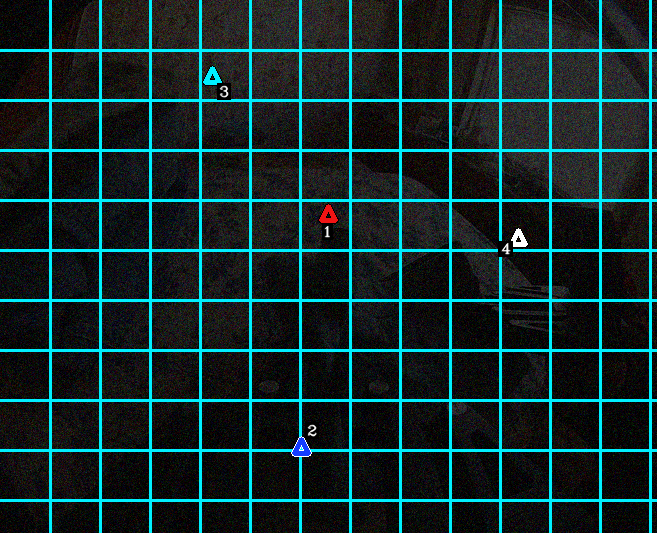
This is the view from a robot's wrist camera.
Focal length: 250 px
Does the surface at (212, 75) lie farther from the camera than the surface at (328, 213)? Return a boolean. true
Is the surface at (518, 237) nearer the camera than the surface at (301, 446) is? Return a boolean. false
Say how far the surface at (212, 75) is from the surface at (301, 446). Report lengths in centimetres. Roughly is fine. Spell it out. two hundred six centimetres
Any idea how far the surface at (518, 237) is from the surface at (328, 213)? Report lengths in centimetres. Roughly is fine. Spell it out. one hundred twenty-three centimetres
